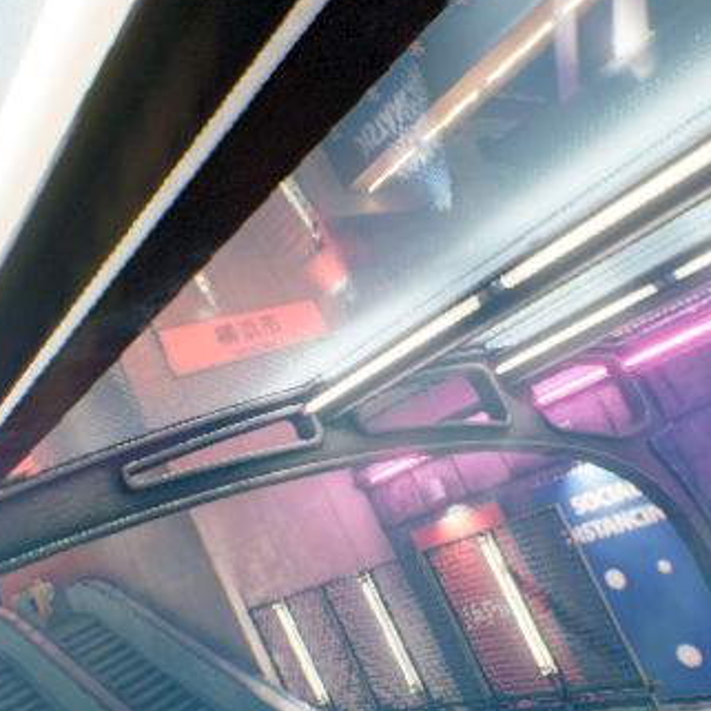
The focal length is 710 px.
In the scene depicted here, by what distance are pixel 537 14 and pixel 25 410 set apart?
57.4 ft

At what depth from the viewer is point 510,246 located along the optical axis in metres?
38.5

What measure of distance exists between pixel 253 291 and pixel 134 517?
483 inches

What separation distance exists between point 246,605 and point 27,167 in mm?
13465

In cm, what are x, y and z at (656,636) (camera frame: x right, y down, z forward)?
(533, 498, 1194)

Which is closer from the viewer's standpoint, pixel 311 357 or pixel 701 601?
pixel 701 601

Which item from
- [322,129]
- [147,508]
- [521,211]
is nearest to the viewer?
[322,129]

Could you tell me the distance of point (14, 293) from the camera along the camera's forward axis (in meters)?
1.71

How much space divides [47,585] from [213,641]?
6829mm

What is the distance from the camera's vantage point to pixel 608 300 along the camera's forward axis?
7.42 meters

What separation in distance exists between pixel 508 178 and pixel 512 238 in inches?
182

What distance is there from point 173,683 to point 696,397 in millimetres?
11419

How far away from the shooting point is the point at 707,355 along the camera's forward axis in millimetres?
10585

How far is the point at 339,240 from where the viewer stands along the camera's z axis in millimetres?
22468

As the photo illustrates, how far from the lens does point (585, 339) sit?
302 inches

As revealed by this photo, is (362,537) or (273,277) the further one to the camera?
(273,277)

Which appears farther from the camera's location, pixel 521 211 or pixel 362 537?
pixel 521 211

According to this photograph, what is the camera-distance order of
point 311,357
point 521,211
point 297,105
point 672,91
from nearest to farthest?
1. point 297,105
2. point 311,357
3. point 672,91
4. point 521,211

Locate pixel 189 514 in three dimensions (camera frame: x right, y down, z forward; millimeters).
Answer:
(-3158, 3112, 13651)

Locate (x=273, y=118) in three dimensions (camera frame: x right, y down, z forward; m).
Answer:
(-0.11, -0.32, 1.01)

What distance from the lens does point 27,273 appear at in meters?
1.64

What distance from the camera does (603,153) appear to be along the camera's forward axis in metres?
31.8

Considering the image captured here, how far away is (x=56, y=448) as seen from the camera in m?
17.1
